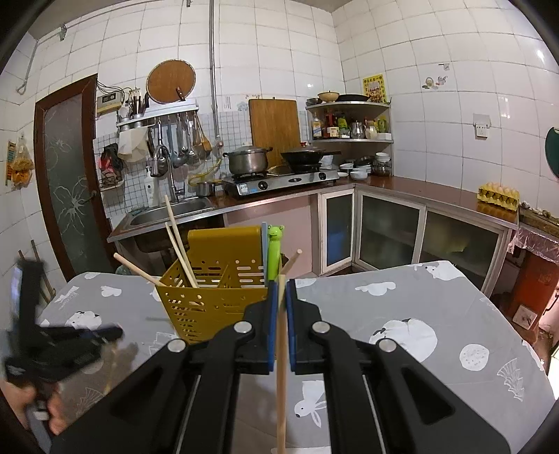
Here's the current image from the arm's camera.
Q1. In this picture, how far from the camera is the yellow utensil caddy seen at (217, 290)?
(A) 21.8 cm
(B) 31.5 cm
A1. A

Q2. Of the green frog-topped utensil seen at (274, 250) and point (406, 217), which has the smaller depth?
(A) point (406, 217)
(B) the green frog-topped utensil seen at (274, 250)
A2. B

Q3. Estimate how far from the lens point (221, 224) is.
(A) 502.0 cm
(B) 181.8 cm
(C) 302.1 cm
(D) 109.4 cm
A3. D

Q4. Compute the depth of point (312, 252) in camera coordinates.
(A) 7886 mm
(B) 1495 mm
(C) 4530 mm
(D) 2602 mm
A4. B

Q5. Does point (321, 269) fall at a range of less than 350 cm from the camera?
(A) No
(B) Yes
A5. B

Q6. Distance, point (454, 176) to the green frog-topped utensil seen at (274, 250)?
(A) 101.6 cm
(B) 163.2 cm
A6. B

